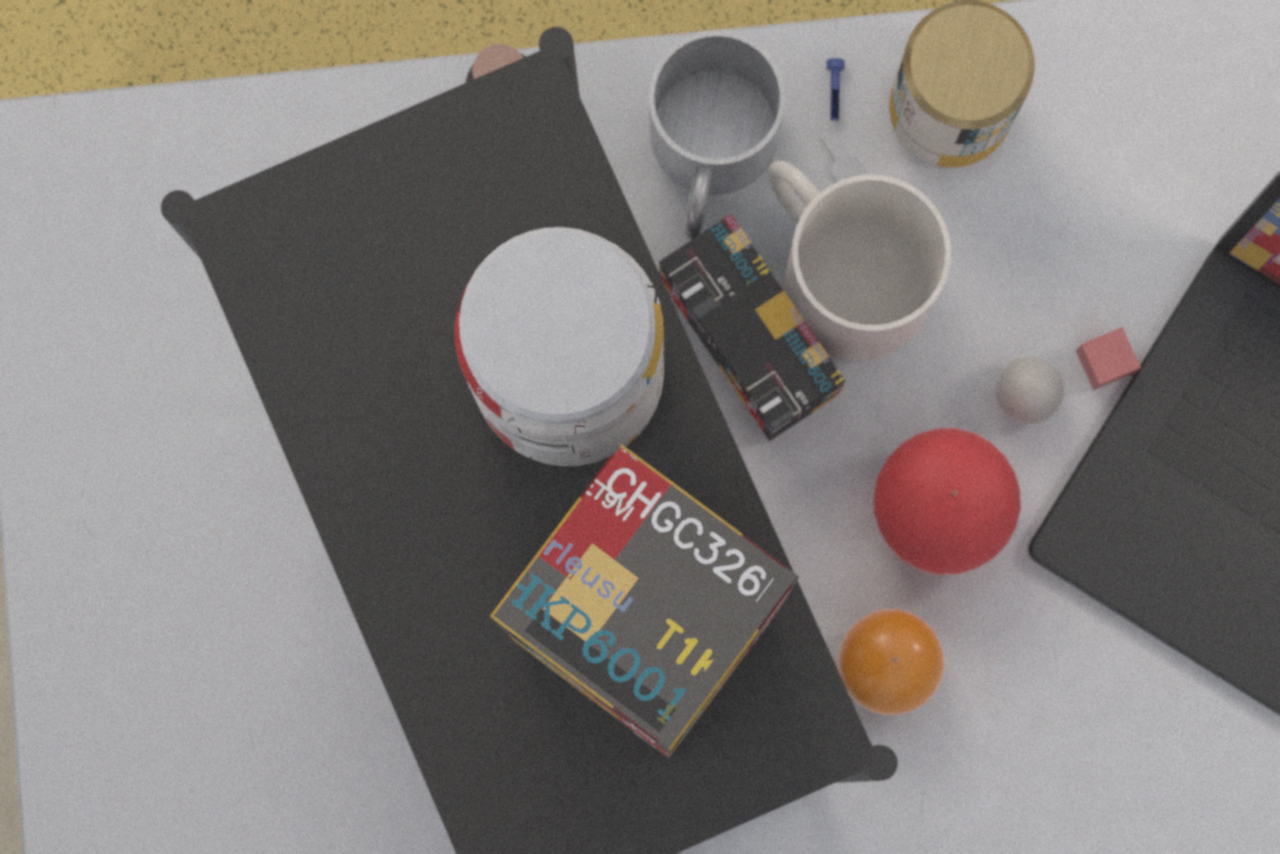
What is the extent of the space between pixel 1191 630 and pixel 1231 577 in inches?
1.53

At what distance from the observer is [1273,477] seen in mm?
1678

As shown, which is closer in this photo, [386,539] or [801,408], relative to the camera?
[386,539]

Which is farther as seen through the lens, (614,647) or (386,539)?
(386,539)

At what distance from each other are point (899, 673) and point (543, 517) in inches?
20.75

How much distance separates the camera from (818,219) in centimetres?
166.3

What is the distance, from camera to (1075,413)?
1697 mm

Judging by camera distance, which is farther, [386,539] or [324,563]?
[324,563]

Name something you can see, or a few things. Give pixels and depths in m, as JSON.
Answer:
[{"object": "block", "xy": [1107, 358], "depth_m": 1.675}, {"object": "can", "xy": [961, 83], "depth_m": 1.610}]

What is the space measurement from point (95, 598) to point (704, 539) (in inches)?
32.55

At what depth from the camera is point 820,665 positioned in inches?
44.60

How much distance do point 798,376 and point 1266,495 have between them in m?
0.285

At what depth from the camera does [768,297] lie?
164.6 centimetres

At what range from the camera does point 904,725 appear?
1.675 metres

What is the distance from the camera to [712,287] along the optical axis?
1647 millimetres

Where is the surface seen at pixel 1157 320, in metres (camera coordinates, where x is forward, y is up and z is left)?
(1.703, 0.063, -0.306)

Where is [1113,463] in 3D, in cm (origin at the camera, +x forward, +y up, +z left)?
(168.1, -2.1, -27.6)

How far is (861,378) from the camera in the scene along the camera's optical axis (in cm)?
170.1
